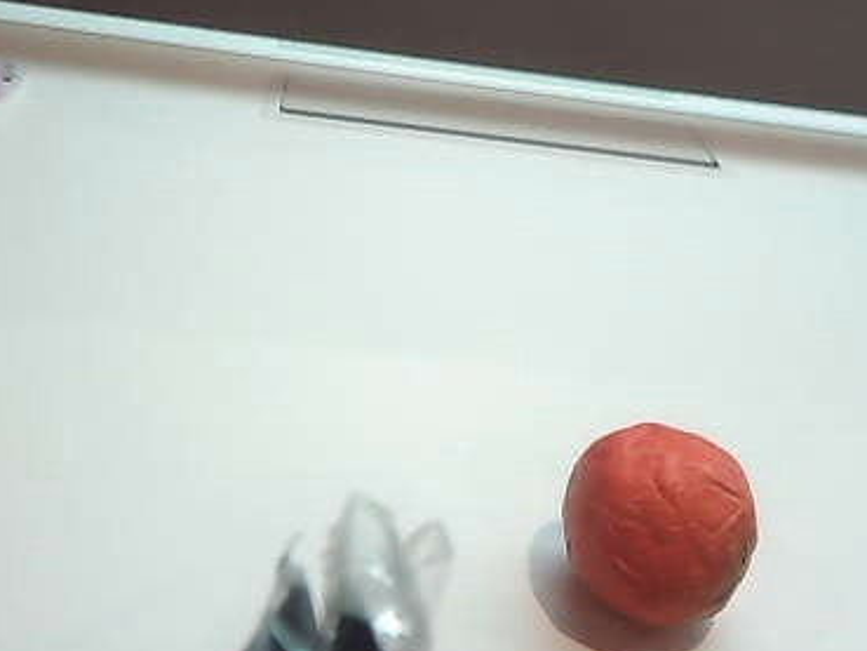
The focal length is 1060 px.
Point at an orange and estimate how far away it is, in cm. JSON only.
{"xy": [661, 508], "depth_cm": 38.8}
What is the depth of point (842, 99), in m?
1.005
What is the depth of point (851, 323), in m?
0.676
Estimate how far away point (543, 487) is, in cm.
48.4
